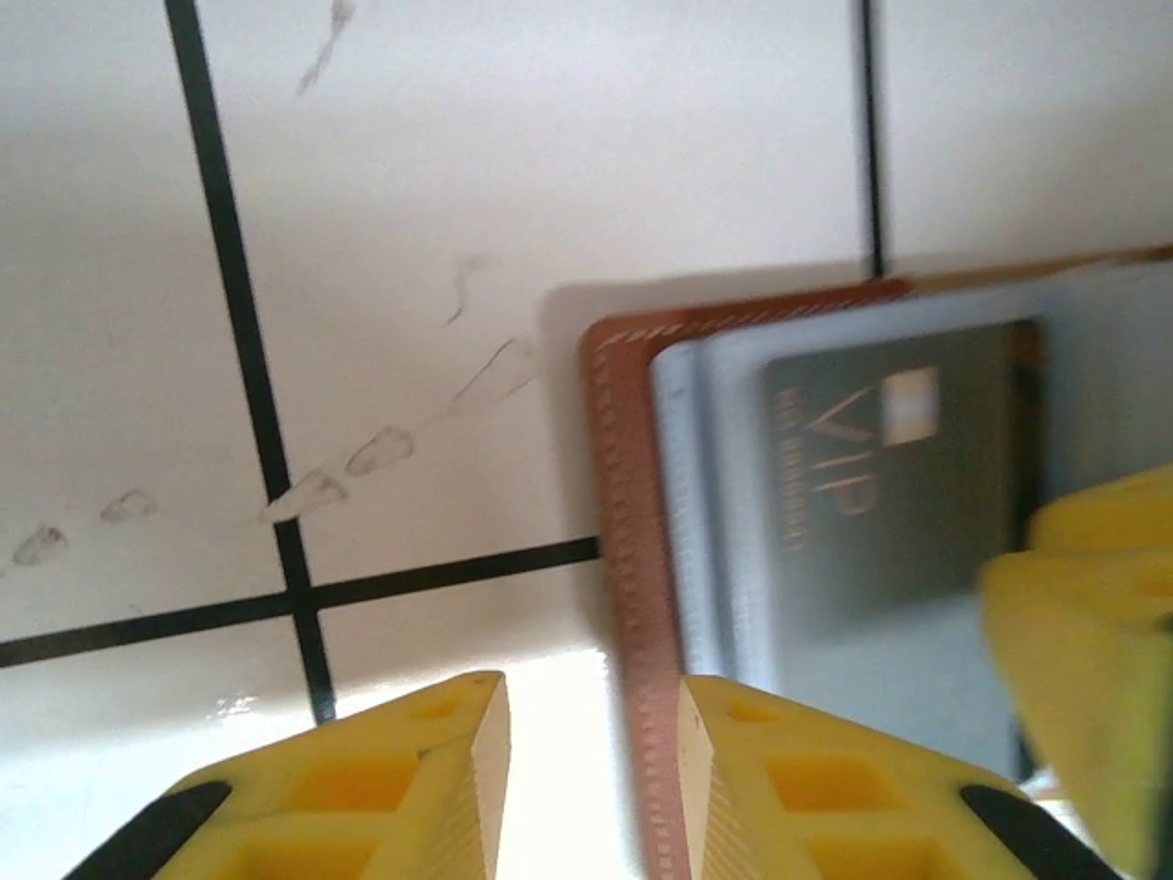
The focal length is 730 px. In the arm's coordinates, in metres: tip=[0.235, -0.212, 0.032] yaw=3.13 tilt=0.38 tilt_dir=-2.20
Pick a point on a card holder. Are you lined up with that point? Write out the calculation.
Card holder: pixel (624, 477)
Where the gripper would land: (556, 628)
Error right in the image ≈ 0.010 m
Error up in the image ≈ 0.026 m
Image right, in the arm's axes = (cos(yaw), sin(yaw)) = (cos(3.13), sin(3.13)) = (-1.000, 0.012)
Image up, in the arm's axes = (-sin(yaw), cos(yaw)) = (-0.012, -1.000)
Move = error right * image right + error up * image up = 0.010 * (-1.000, 0.012) + 0.026 * (-0.012, -1.000) = (-0.010, -0.026) m
New position = tip + move = (0.235, -0.212) + (-0.010, -0.026) = (0.225, -0.238) m
Distance to move = sqrt((-0.010)^2 + (-0.026)^2) = 0.028 m
Lined up (within 0.02 m)? 0.028 >= 0.02, so no
